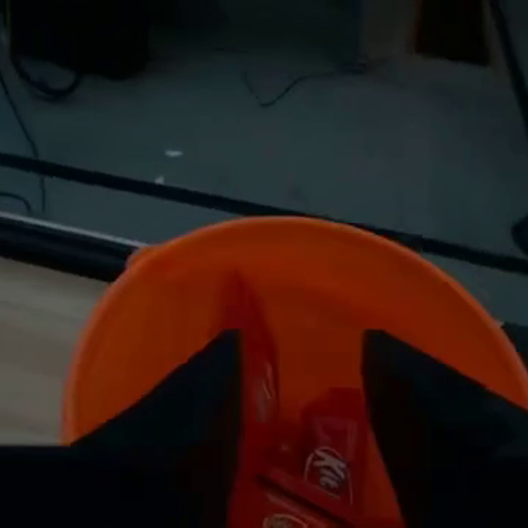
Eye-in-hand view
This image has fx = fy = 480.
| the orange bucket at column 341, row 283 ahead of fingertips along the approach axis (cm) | 9 |
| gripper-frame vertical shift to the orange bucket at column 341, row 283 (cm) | down 2 |
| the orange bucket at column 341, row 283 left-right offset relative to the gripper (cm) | right 2 |
